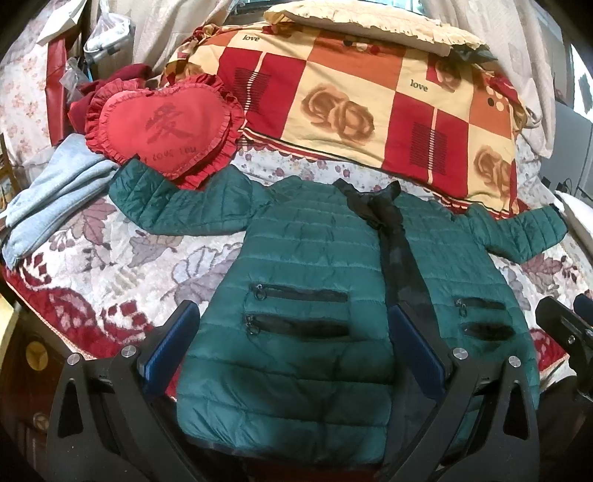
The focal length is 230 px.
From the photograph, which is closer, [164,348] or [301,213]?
[164,348]

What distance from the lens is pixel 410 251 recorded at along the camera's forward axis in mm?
313

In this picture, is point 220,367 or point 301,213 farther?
point 301,213

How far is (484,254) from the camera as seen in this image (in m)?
0.320

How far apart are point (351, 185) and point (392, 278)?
12.81 inches

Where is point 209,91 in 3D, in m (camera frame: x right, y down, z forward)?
(-0.241, -0.437, 0.521)

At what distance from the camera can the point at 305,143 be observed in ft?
1.799

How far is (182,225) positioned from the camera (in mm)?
405

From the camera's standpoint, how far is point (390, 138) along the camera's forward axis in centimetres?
52.6

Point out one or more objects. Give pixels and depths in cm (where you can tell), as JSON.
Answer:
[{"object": "green quilted jacket", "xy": [297, 267], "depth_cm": 29.1}, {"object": "floral bedspread", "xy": [111, 260], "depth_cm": 33.9}, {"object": "light blue garment", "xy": [48, 200]}, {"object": "red heart cushion", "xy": [163, 126], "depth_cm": 44.9}]

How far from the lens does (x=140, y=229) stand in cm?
41.7

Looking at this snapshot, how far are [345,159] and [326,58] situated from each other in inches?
12.23

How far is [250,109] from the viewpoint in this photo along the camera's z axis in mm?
548

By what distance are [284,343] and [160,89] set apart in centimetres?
68.3

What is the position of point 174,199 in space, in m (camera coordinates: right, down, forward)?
(-0.278, -0.103, 0.476)

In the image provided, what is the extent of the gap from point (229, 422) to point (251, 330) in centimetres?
10.0

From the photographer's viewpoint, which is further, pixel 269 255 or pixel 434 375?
pixel 269 255

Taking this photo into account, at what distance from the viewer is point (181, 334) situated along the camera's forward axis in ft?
0.283
